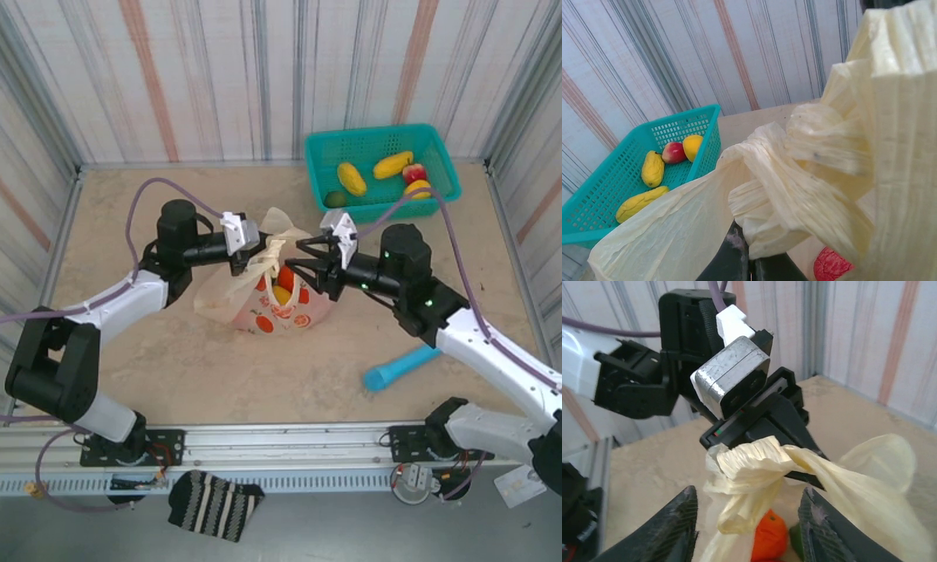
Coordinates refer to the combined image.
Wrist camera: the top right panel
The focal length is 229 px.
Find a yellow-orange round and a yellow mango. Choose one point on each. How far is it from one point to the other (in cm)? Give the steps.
Yellow-orange round: pixel (692, 146), depth ~ 53.5 cm
Yellow mango: pixel (653, 168), depth ~ 53.8 cm
Difference in the image plane ~ 10.8 cm
Depth difference = 53.8 - 53.5 = 0.3 cm
Total distance = sqrt(difference in the image plane**2 + depth difference**2) = sqrt(10.8**2 + 0.3**2) = 10.8 cm
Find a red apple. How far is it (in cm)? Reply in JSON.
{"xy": [674, 152], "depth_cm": 57.3}
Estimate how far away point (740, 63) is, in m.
0.697
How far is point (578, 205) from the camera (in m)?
0.424
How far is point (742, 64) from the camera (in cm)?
69.9
